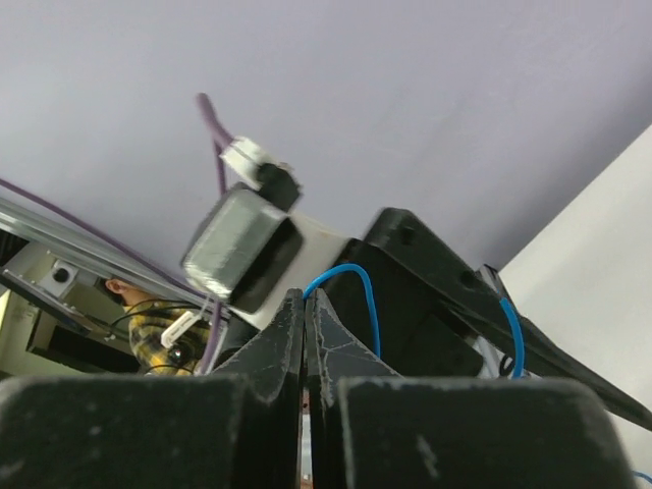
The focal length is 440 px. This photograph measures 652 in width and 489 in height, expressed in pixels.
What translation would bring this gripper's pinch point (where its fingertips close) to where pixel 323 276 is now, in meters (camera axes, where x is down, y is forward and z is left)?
(-0.003, 0.044, -0.006)

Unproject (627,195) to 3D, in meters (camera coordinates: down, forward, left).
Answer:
(-0.058, 0.522, -0.350)

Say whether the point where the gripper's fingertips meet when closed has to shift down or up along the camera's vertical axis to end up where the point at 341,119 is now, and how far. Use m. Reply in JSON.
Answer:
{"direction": "up", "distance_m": 0.181}

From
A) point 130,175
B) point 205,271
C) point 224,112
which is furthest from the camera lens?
point 130,175

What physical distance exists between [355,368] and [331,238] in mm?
126

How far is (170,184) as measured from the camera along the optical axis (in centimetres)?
62.9

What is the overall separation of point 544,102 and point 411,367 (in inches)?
19.38

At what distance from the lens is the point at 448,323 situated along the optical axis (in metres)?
0.212

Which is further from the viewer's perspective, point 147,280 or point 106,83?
point 147,280

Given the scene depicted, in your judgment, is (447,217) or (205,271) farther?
(447,217)

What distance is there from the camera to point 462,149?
60.0 cm

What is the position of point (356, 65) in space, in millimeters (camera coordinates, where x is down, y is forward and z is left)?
(-219, 542, -37)

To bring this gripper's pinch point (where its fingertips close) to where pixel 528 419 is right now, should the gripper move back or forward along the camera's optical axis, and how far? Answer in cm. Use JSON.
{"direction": "back", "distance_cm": 11.7}

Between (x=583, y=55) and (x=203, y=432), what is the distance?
64.2 centimetres

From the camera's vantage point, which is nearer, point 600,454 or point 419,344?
point 600,454

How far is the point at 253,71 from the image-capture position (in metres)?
0.545

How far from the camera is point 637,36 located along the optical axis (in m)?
0.525

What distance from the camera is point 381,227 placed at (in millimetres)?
195

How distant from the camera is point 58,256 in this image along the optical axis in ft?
2.176

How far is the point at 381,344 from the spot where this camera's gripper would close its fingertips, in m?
0.065

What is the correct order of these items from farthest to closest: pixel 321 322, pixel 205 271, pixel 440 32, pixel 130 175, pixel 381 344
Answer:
pixel 130 175 > pixel 440 32 > pixel 381 344 > pixel 205 271 > pixel 321 322

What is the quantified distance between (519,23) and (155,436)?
0.604 m

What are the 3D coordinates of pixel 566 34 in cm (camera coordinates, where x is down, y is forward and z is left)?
(-24.6, 52.3, -28.2)

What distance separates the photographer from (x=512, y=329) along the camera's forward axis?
178mm

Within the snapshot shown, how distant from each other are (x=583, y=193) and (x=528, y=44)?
203 mm

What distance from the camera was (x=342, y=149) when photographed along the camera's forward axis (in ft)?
1.968

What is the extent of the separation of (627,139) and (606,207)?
121 mm
